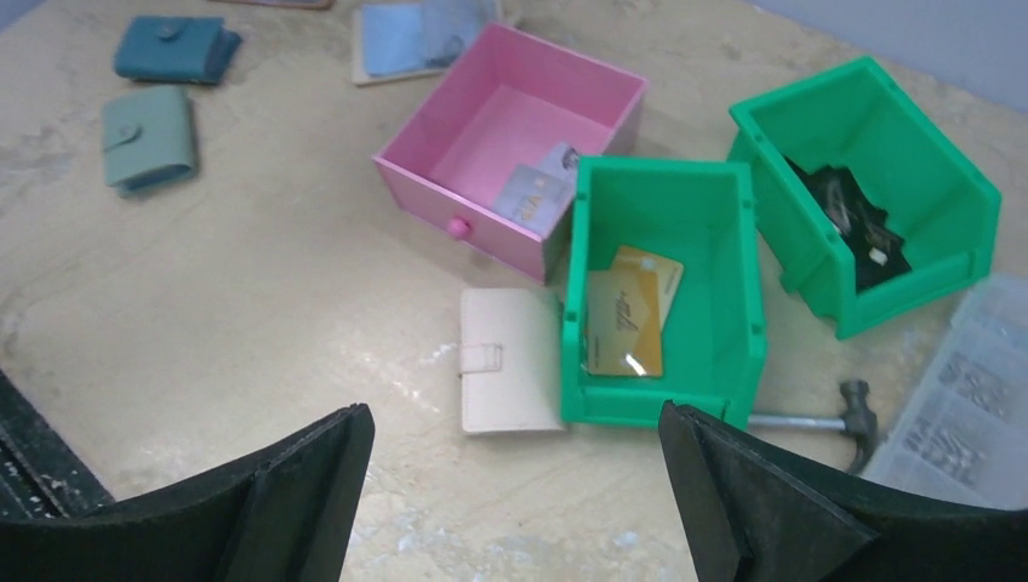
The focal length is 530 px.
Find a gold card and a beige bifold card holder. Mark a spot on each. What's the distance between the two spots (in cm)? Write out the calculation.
Gold card: pixel (622, 332), depth ~ 40.5 cm
Beige bifold card holder: pixel (508, 315), depth ~ 38.5 cm
Gap across the image ~ 8.8 cm
Depth gap = 40.5 - 38.5 = 2.0 cm
Straight-line distance = sqrt(gap across the image**2 + depth gap**2) = sqrt(8.8**2 + 2.0**2) = 9.0 cm
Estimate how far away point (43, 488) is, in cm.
39.4
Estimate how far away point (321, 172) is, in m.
0.490
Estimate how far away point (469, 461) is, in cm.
37.9
